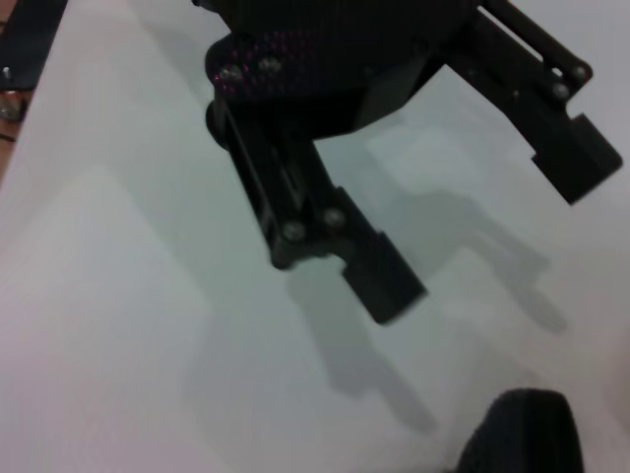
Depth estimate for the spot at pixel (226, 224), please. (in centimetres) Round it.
27
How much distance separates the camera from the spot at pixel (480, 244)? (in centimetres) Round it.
27
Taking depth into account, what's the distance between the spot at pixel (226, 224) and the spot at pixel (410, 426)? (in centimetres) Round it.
12
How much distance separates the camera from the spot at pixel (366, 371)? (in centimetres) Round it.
24
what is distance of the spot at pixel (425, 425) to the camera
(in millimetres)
226
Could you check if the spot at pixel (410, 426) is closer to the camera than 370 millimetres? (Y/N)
Y
